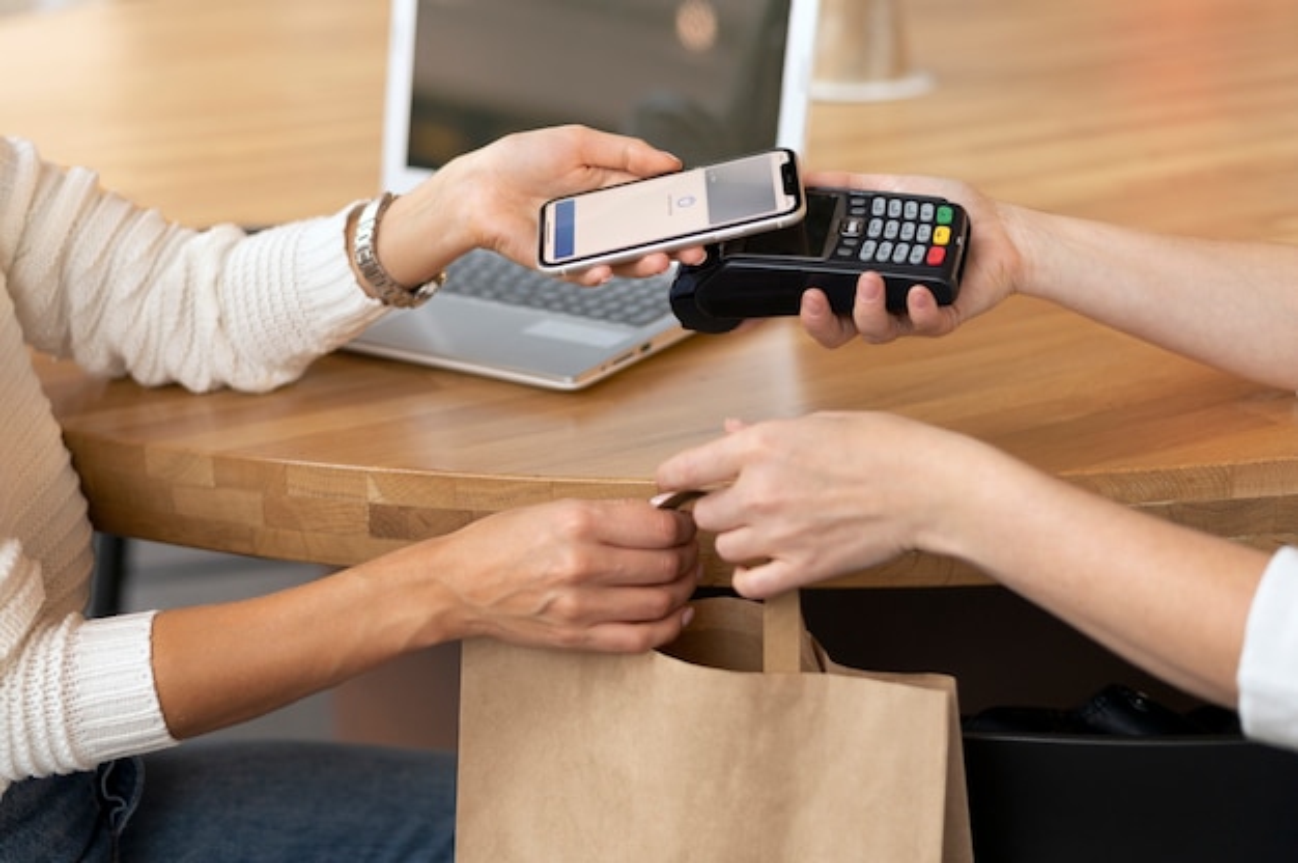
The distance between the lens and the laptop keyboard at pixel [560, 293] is 1.80 m.
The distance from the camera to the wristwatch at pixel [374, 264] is 1.69 m.
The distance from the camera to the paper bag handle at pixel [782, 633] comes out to 1.42 m.
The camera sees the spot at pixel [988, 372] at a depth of 1.67 m.
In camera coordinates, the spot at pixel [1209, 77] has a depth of 2.26 m.
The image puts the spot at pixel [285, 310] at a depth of 1.69 m.
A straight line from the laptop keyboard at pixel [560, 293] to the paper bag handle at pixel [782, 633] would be 0.43 m long.
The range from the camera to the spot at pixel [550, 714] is 1.46 m.
